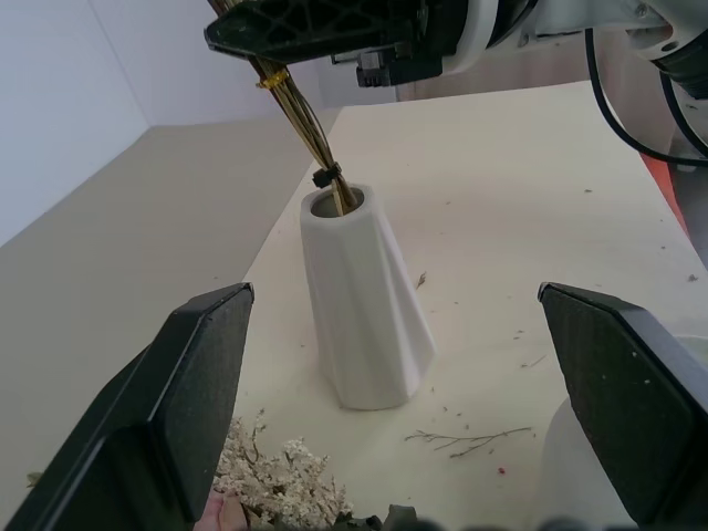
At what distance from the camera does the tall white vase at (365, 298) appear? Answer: 24.4 cm.
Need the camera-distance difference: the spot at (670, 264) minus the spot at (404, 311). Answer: 8.1 cm.
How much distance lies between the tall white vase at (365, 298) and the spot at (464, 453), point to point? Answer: 11.4 cm.
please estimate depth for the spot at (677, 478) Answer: 6.2 cm.
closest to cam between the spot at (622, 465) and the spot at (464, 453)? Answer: The spot at (622, 465).
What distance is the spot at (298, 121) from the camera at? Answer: 18.4 cm.
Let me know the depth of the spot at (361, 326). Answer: 25.3 cm.
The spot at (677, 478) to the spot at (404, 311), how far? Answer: 20.4 cm.
